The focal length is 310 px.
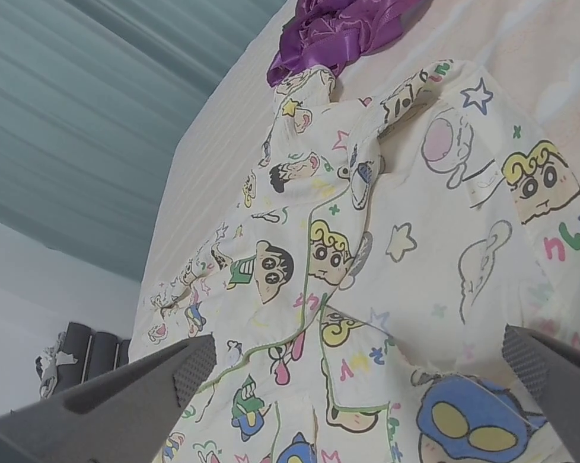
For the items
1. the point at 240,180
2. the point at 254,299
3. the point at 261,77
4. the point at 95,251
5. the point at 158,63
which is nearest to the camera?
the point at 254,299

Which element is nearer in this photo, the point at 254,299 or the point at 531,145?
the point at 531,145

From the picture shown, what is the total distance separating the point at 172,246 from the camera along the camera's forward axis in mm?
639

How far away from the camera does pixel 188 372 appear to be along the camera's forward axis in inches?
3.43

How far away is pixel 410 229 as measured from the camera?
170 mm

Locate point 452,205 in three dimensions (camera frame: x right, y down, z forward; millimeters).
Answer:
(88, -13, 151)

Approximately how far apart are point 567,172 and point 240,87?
2.669 ft

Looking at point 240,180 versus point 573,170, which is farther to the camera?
point 240,180

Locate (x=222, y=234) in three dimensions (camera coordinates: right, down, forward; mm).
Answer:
(-86, 4, 397)

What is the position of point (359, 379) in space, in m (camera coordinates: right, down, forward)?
(0.034, 0.080, 0.156)

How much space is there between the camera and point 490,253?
4.96 inches

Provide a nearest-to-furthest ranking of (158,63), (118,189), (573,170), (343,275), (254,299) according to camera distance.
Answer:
1. (573,170)
2. (343,275)
3. (254,299)
4. (158,63)
5. (118,189)

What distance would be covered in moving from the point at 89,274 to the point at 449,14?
2492mm

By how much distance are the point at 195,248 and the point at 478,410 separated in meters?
0.470

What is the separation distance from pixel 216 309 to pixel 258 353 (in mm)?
114

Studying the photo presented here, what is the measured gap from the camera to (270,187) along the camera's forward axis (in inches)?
12.27

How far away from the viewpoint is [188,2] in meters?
1.139

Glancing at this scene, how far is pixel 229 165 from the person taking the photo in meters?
0.525

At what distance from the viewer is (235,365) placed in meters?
0.256

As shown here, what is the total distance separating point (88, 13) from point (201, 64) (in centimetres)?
60.6

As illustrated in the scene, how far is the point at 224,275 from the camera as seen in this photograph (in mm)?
347

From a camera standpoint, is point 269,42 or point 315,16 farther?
point 269,42

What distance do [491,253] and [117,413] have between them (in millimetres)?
150
